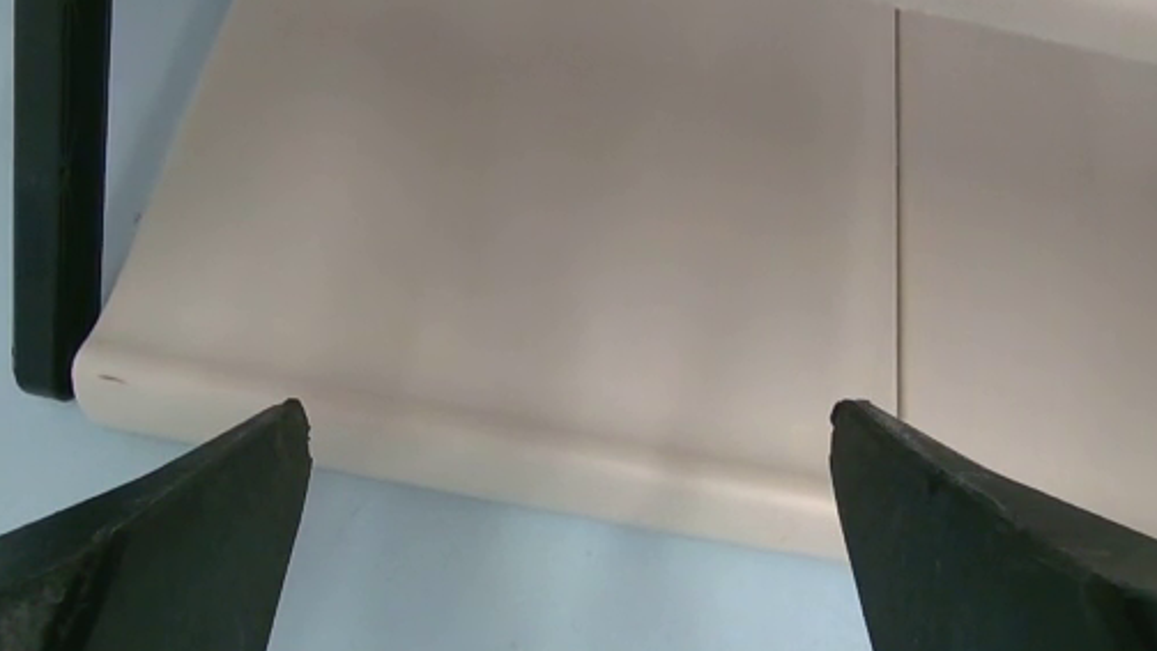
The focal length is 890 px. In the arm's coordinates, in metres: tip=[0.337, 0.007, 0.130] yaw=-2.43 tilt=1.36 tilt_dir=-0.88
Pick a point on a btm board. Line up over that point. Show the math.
Btm board: at (523, 221)
Where the gripper would land: (506, 555)
Gap right in the image ≈ 0.001 m
Gap up in the image ≈ 0.094 m
Image right, in the arm's axes = (cos(yaw), sin(yaw)) = (cos(-2.43), sin(-2.43)) = (-0.757, -0.653)
Image up, in the arm's axes = (-sin(yaw), cos(yaw)) = (0.653, -0.757)
Move = gap right · image right + gap up · image up = 0.001 · (-0.757, -0.653) + 0.094 · (0.653, -0.757) = (0.061, -0.072) m
Goal = tip + move = (0.337, 0.007) + (0.061, -0.072) = (0.398, -0.065) m
Distance to move = √(0.061² + (-0.072)²) = 0.094 m
Lined up already (within 0.02 m)? 0.094 ≥ 0.02, so no
